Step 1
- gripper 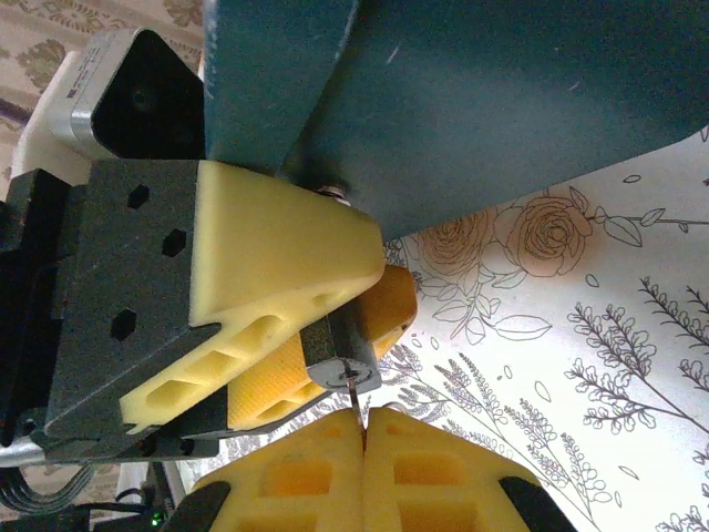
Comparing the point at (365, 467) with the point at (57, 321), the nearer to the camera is the point at (365, 467).
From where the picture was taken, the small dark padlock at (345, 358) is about 0.088 meters away.
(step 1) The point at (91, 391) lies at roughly 0.076 meters from the camera.
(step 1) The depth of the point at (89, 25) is 0.551 meters.
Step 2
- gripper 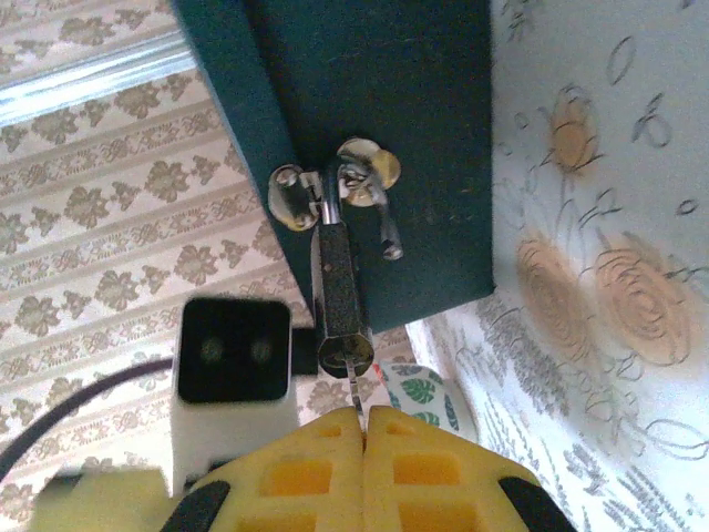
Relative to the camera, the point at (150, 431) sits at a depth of 0.703 meters.
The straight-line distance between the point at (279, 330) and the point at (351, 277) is 0.082 meters.
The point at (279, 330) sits 0.173 meters from the camera.
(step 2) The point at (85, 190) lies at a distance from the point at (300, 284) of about 0.686 meters.
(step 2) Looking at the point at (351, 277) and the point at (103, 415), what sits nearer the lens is the point at (351, 277).
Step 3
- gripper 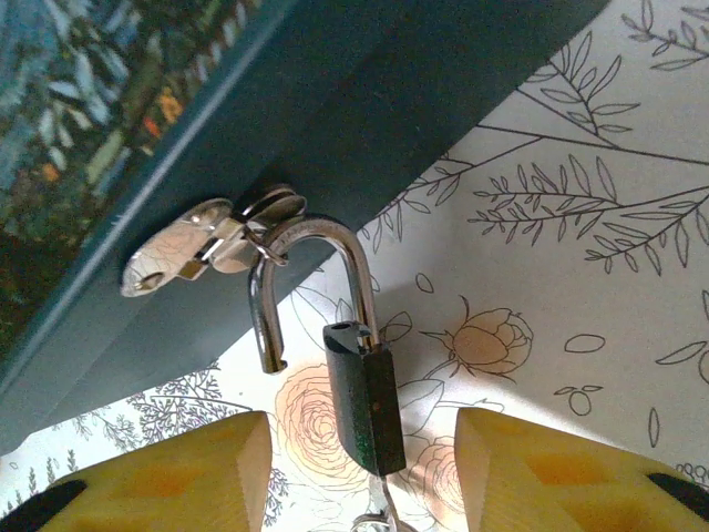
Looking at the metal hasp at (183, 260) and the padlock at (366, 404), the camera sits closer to the metal hasp.
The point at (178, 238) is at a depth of 0.059 meters.
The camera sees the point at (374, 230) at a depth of 0.119 meters.
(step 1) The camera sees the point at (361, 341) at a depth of 0.095 meters.
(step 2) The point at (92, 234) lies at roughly 0.691 meters from the camera.
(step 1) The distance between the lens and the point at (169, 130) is 0.147 meters.
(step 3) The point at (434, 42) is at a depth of 0.066 meters.
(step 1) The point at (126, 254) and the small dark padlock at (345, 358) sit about 0.048 meters from each other.
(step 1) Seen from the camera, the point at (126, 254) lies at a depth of 0.084 meters.
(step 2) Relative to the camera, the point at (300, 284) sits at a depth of 0.156 meters.
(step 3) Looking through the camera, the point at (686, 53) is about 0.086 meters away.
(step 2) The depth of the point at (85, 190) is 0.686 meters.
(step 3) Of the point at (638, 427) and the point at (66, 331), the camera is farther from the point at (638, 427).
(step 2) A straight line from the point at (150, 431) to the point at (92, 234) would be 0.334 meters long.
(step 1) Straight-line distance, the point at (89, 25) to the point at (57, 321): 0.620 meters.
